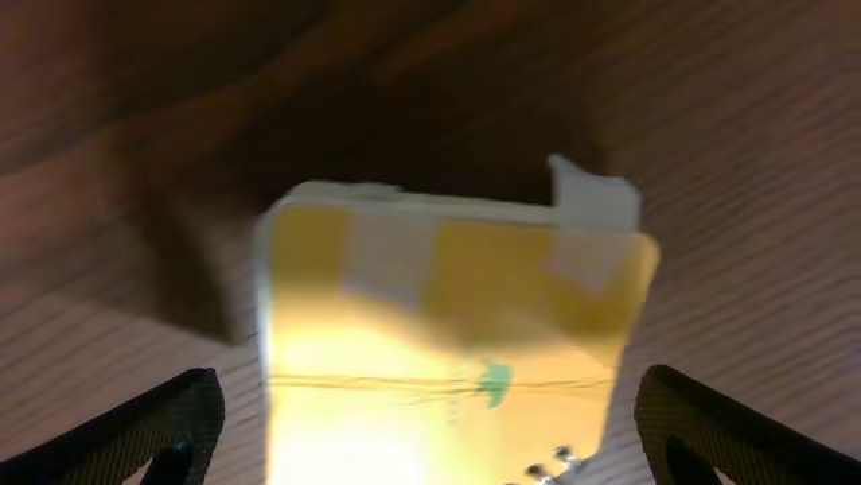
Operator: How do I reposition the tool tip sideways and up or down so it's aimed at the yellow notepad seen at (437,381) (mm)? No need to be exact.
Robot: Right 3 millimetres and up 2 millimetres
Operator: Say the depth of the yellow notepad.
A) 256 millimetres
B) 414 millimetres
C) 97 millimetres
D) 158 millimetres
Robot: C
